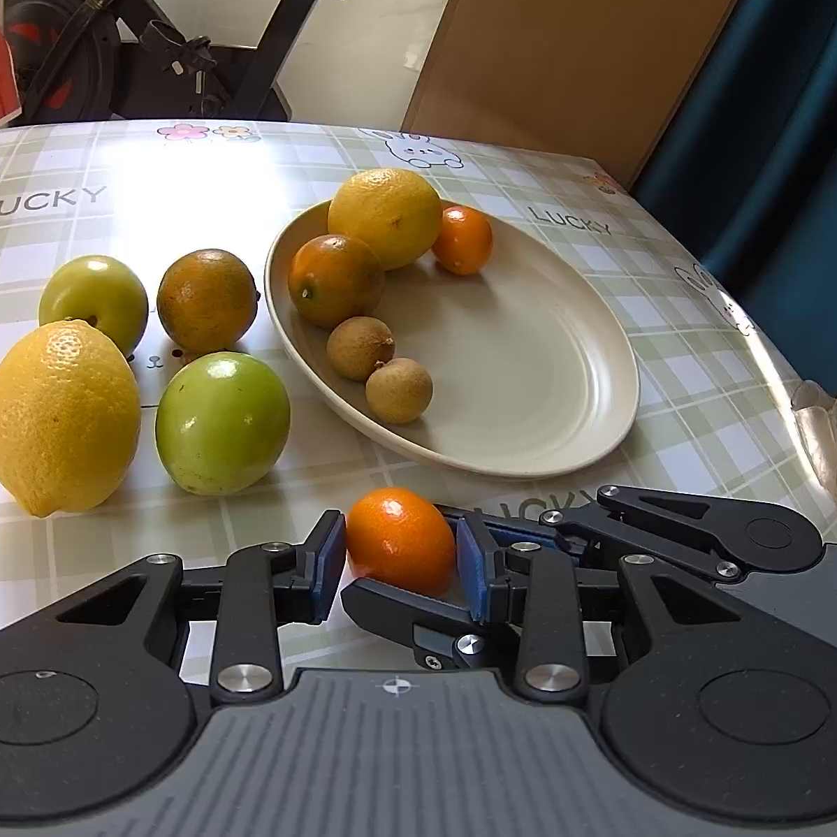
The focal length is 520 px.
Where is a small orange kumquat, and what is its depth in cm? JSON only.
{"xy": [400, 541], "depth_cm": 14.3}
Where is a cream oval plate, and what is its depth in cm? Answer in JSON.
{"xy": [549, 376], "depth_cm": 26.3}
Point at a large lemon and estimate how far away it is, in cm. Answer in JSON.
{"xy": [60, 418], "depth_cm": 12.1}
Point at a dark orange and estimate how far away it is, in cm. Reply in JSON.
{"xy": [207, 300], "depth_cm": 18.7}
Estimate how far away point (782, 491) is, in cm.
26.6
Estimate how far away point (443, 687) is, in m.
0.060
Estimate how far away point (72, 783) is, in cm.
3.6
